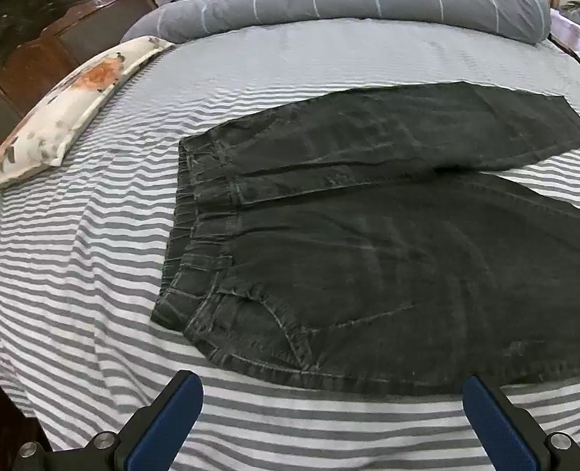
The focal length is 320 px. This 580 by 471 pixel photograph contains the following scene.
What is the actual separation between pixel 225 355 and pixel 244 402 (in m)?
0.04

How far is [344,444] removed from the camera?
0.692 feet

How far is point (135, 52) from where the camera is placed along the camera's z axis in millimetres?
766

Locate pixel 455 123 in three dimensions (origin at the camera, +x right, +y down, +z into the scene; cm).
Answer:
(24.1, -17.8, 40.7)

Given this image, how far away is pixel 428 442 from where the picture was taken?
19.7cm

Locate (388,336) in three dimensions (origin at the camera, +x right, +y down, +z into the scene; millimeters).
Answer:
(83, 85, 249)

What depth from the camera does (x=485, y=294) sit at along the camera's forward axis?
0.25 m

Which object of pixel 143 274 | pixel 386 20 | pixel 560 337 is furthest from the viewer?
pixel 386 20

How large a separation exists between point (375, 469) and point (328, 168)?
0.32m

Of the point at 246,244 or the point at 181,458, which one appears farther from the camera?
the point at 246,244

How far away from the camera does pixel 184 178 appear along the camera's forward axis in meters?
0.41

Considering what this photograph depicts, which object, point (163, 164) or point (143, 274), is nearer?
point (143, 274)

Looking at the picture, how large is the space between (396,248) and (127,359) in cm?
29.6

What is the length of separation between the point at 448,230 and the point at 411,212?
4.3cm

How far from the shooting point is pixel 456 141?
379 mm

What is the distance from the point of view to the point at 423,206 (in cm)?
32.0

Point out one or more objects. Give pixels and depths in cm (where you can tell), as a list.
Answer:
- rolled grey duvet (356,7)
- floral pillow (74,104)
- pants (407,263): 28.4 cm
- bed (279,447): 21.8 cm

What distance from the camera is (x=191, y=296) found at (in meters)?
0.30
